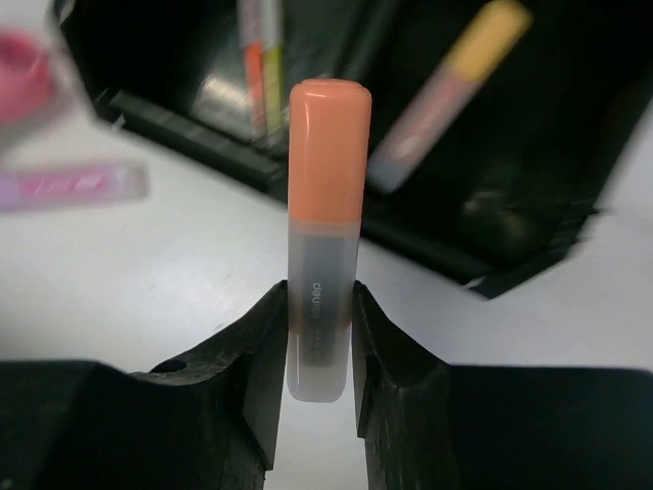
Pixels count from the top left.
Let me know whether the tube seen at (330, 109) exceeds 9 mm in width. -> Yes
